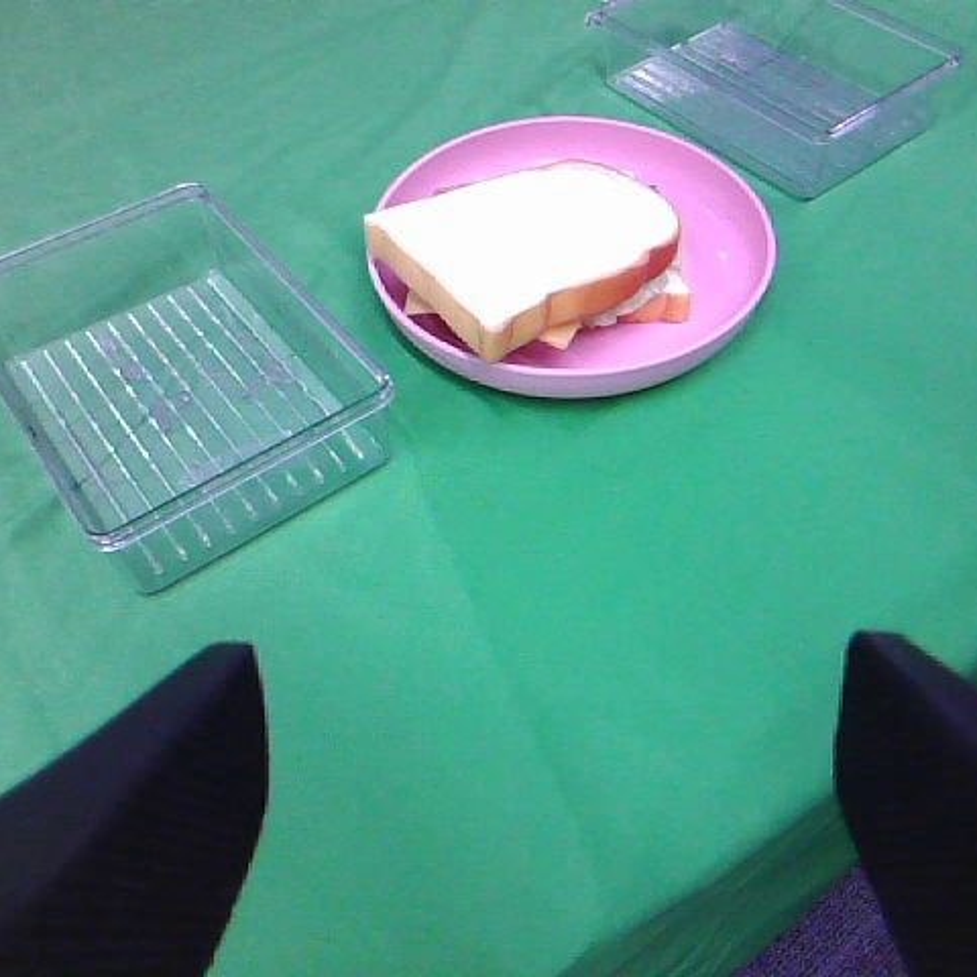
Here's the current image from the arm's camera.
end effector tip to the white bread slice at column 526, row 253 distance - 39 centimetres
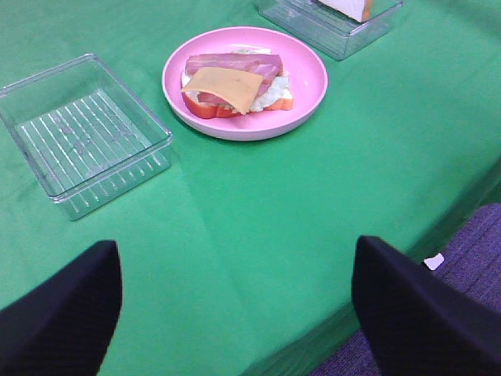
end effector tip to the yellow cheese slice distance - 38 centimetres
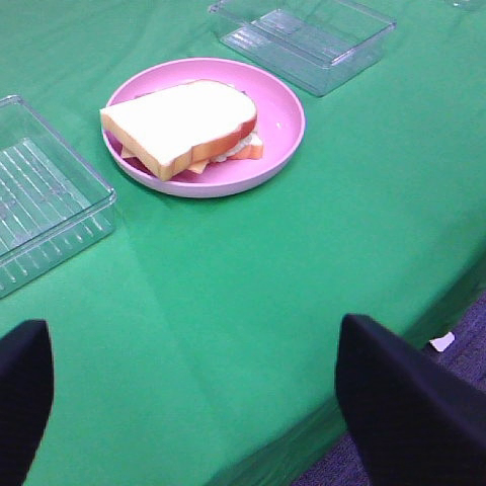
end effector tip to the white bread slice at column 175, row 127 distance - 38 centimetres
